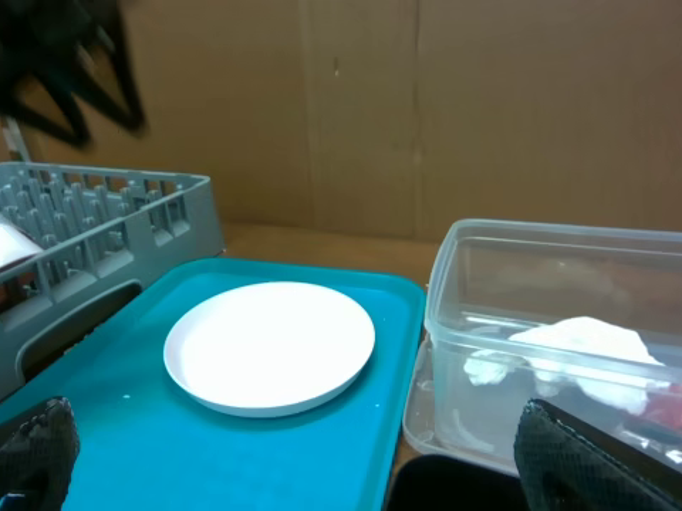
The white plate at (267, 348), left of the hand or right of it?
Hmm, left.

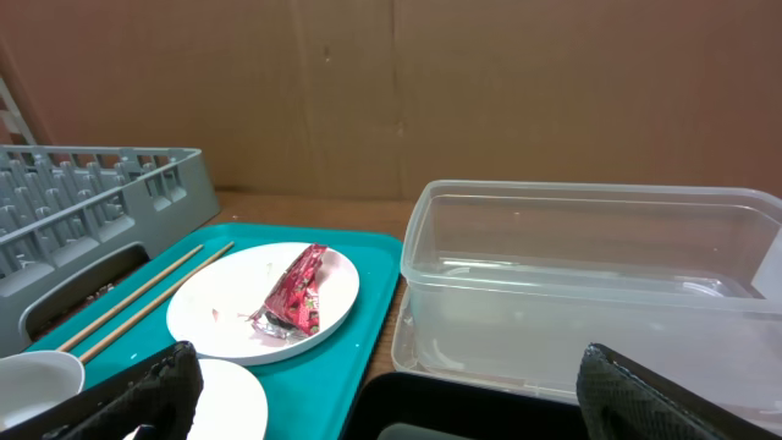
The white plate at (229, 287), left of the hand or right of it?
Hmm, left.

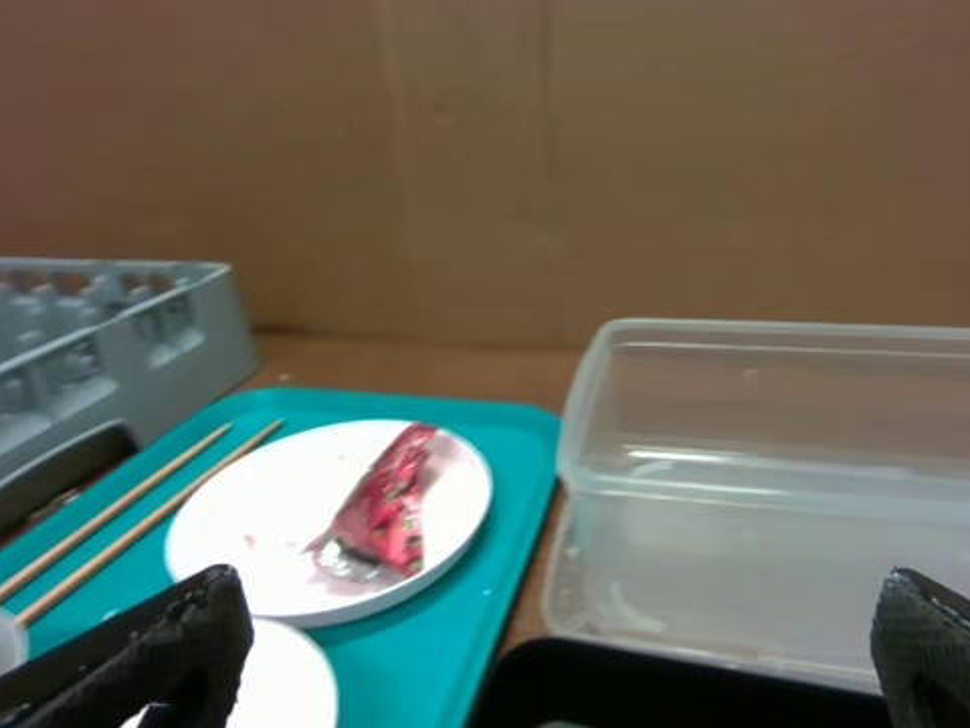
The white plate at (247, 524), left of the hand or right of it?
Hmm, left.

